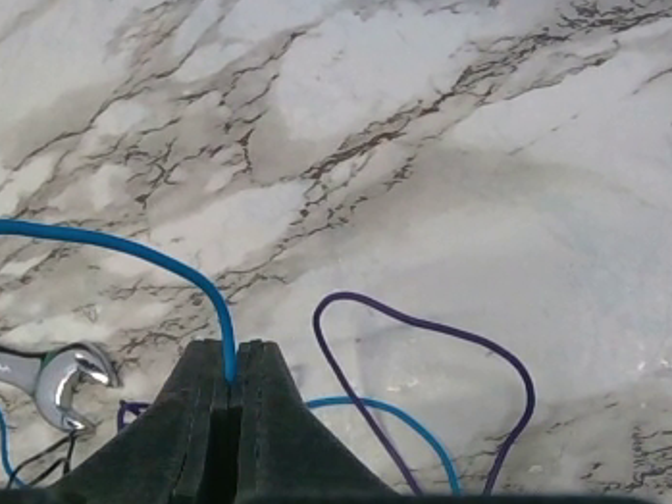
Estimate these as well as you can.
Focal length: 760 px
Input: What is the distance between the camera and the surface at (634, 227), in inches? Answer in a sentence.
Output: Relative to the camera, the surface at (634, 227) sits at a depth of 8.1 inches.
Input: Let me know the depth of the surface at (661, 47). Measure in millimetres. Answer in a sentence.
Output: The distance between the lens and the surface at (661, 47) is 215 millimetres.
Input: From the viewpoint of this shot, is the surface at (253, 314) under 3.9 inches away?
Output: no
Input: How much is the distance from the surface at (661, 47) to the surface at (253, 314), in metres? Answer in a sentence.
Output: The actual distance between the surface at (661, 47) and the surface at (253, 314) is close to 0.139 metres.
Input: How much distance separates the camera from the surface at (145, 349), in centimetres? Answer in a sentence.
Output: The estimated depth of the surface at (145, 349) from the camera is 24.3 centimetres.
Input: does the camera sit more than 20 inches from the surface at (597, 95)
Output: no
